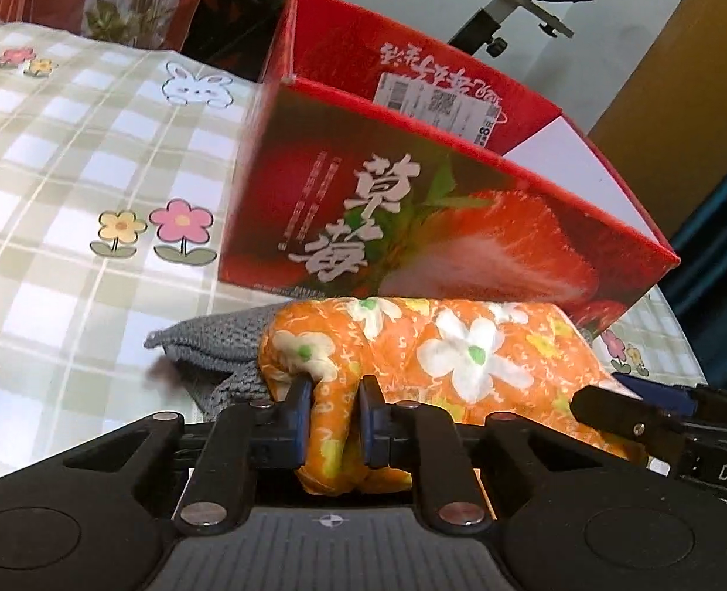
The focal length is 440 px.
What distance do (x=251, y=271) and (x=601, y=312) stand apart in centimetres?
25.8

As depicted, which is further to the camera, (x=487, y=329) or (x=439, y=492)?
(x=487, y=329)

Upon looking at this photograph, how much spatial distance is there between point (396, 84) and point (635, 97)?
0.558 meters

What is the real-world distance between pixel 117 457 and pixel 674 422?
18.9 centimetres

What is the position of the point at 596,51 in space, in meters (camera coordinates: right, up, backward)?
(0.572, 0.574, -0.827)

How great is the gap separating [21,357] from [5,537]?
0.164 metres

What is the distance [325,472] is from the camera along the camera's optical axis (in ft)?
0.436

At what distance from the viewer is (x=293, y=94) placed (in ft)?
0.530

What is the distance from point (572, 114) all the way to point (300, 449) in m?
1.031

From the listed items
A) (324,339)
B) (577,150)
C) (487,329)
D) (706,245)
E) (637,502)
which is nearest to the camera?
(637,502)

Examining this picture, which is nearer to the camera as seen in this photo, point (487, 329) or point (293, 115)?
point (293, 115)

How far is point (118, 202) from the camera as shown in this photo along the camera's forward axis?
0.800 feet

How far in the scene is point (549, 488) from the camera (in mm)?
65

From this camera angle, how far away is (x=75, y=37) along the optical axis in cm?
35.0

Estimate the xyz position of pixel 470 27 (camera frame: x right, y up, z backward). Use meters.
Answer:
(0.258, 0.611, -0.855)

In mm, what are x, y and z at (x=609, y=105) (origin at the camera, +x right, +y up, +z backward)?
(493, 365, -708)

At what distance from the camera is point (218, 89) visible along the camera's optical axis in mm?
381

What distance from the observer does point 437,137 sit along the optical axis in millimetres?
183

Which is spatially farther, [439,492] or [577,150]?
[577,150]

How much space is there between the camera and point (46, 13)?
37.9 cm

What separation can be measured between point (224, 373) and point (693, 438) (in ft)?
0.671

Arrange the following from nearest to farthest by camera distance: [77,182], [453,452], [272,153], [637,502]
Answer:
[637,502] < [453,452] < [272,153] < [77,182]

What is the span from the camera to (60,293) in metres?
0.191
